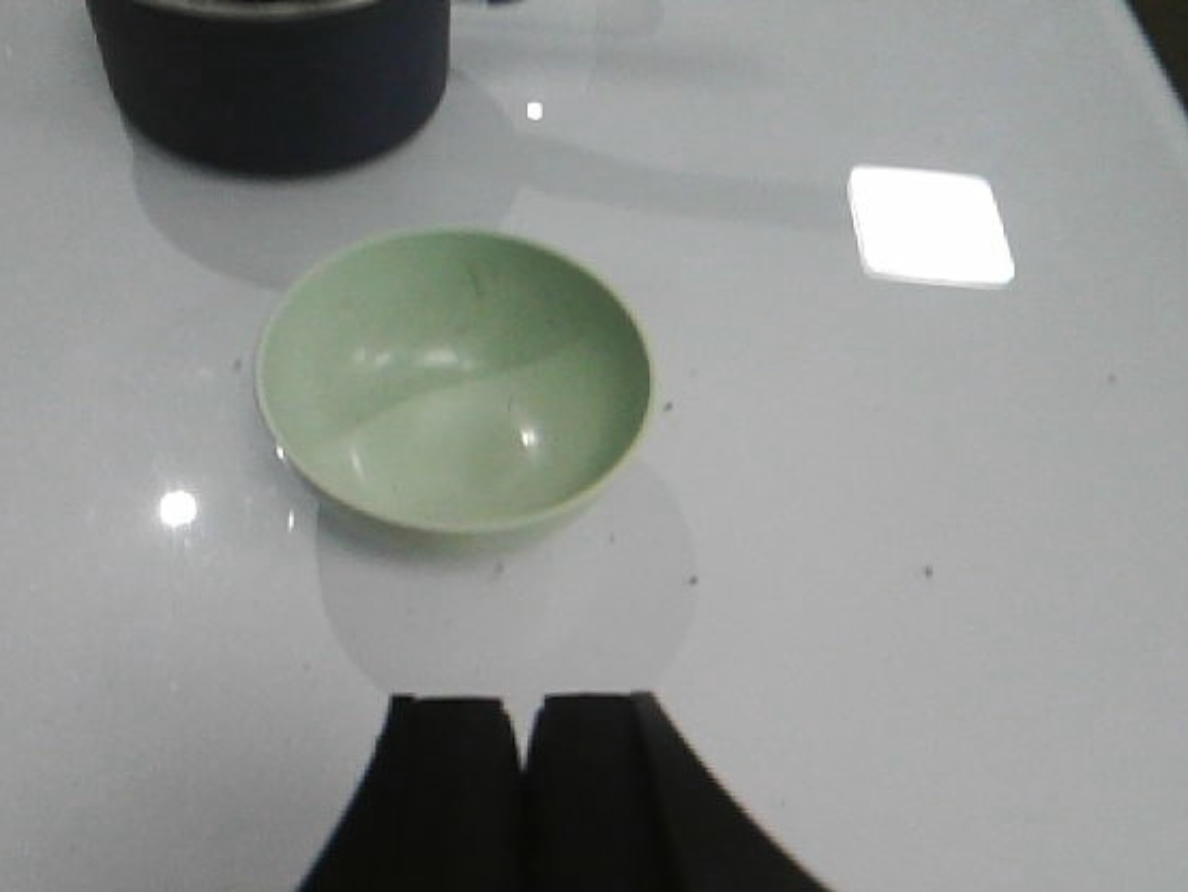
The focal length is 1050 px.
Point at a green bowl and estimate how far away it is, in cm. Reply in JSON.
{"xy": [455, 376], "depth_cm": 42.9}
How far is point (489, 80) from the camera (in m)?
0.542
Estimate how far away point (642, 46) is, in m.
0.569
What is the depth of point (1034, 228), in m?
0.508
